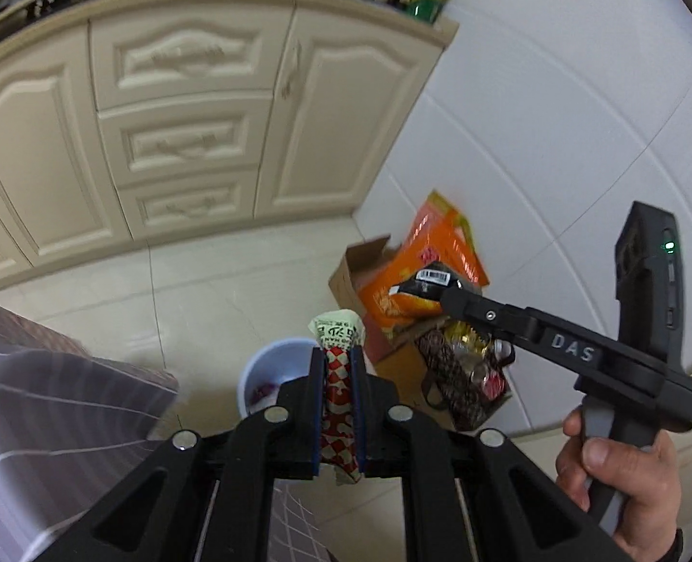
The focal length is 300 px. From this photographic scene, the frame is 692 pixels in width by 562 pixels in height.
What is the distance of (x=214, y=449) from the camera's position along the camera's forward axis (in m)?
0.068

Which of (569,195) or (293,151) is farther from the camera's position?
(293,151)

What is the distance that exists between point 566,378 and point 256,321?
86.6 cm

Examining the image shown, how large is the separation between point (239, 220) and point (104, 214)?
43.9 centimetres

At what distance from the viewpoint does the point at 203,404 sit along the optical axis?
673 mm

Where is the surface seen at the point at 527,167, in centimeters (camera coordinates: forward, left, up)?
(52.2, -39.6, 24.4)

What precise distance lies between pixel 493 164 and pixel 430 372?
0.496 m

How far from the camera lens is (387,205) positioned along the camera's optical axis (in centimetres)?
98.2

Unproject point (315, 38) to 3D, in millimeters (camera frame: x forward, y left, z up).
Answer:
(470, 58, 512)

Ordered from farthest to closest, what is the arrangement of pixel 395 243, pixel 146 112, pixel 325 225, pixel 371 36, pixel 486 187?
1. pixel 325 225
2. pixel 395 243
3. pixel 486 187
4. pixel 371 36
5. pixel 146 112

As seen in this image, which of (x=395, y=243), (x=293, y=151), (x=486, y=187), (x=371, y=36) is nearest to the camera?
(x=371, y=36)

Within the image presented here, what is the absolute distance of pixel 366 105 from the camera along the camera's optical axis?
69.5cm

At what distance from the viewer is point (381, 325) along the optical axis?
0.852 metres

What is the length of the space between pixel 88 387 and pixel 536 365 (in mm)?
838

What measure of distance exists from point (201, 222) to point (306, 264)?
1.255 ft

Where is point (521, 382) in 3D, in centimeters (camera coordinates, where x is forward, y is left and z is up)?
(66.9, -47.6, -27.3)

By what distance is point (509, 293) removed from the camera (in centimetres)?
64.6

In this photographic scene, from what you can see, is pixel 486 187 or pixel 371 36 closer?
pixel 371 36

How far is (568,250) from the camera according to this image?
19.17 inches

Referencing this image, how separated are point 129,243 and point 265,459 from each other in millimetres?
960

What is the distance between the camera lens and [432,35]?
1.745 feet

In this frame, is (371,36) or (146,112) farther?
(371,36)

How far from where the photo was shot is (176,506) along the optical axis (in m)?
0.042
